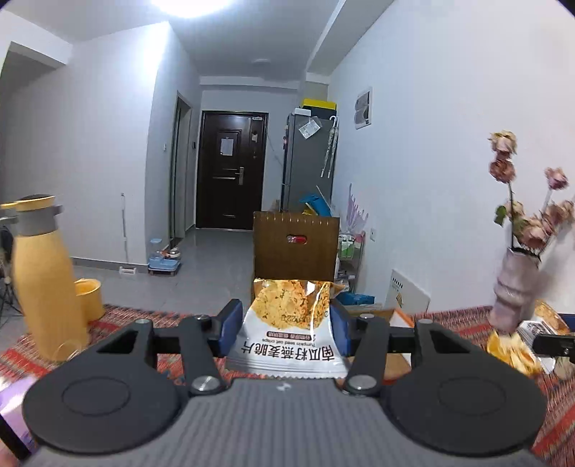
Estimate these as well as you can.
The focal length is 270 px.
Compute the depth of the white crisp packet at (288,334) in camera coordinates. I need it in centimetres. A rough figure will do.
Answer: 13 cm
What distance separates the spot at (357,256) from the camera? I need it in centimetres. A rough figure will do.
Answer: 215 cm
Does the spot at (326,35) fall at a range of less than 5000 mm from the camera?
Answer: yes
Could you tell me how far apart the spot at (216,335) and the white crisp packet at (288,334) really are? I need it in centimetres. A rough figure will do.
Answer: 4 cm
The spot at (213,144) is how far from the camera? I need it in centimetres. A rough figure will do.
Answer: 446 cm
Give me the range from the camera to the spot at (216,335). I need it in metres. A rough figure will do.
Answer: 0.10 m
